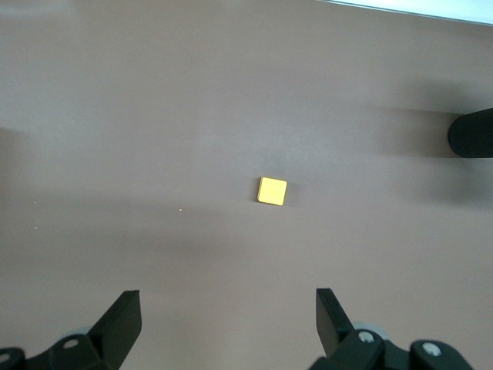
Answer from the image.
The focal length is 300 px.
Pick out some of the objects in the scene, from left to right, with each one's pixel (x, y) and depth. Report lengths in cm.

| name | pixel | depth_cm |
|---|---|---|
| yellow cube | [271, 190] | 60.7 |
| black cylinder | [471, 136] | 57.7 |

